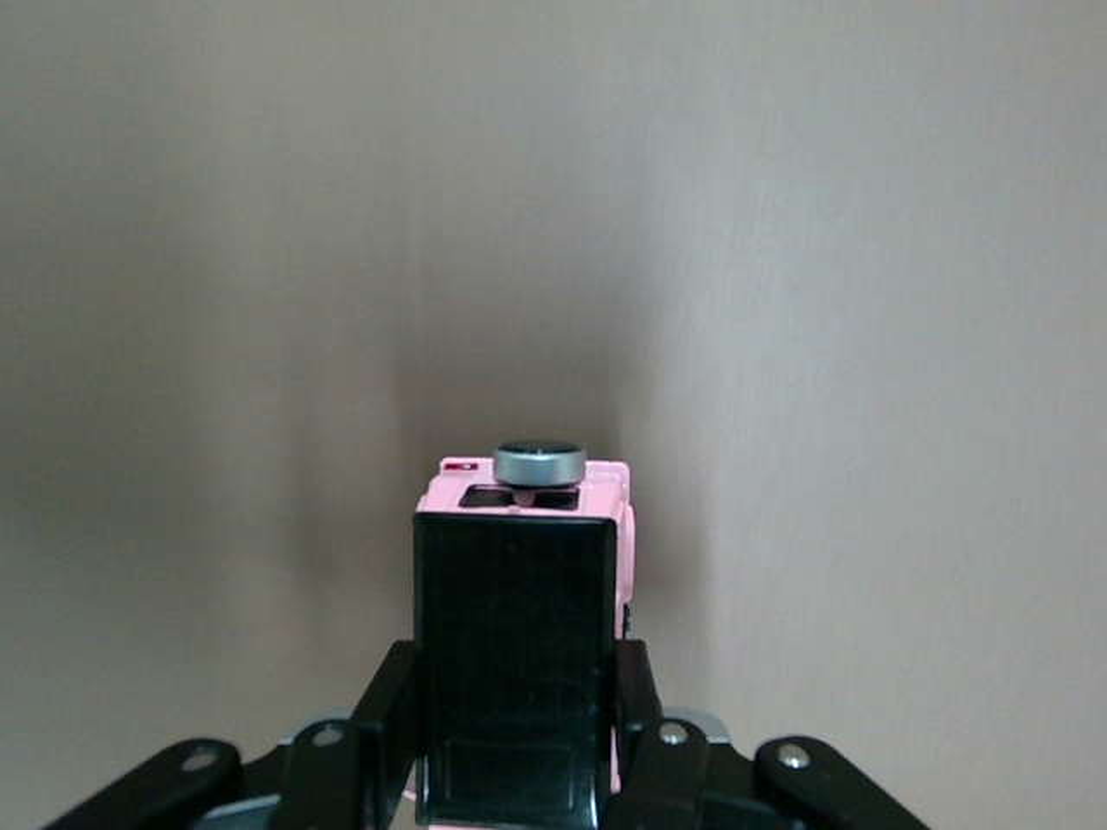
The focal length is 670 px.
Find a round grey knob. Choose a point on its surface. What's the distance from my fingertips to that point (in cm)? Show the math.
Where the fingertips would meet: at (516, 675), depth ≈ 16.4 cm
Round grey knob: at (521, 462), depth ≈ 14.0 cm
Ahead = object depth - fingertip depth = 14.0 - 16.4 = -2.4 cm
Right of the fingertips ≈ 0.3 cm
Down from the fingertips ≈ -5.4 cm
Total distance = sqrt(ahead^2 + right^2 + down^2) = sqrt((-2.4)^2 + 0.3^2 + (-5.4)^2) = 5.9 cm
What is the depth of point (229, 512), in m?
0.190
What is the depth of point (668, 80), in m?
0.170
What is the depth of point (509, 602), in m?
0.131
